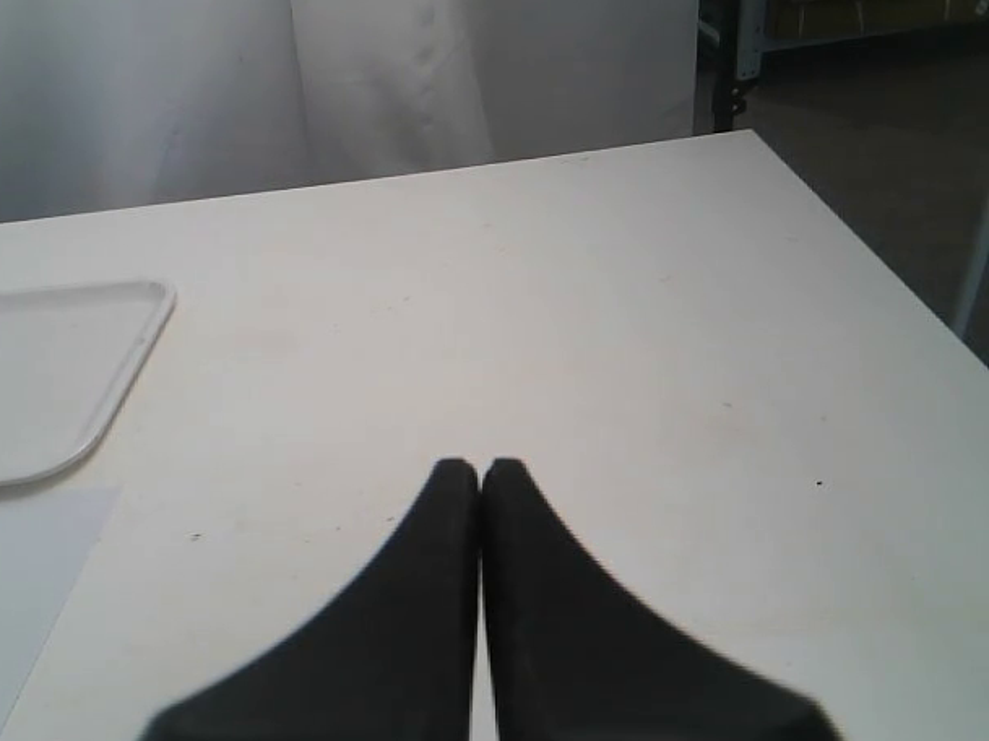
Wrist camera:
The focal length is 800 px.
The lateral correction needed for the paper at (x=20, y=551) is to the left.
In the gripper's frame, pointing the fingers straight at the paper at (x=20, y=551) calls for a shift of 20.1 cm left and 14.4 cm down.
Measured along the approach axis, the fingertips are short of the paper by 20.9 cm.
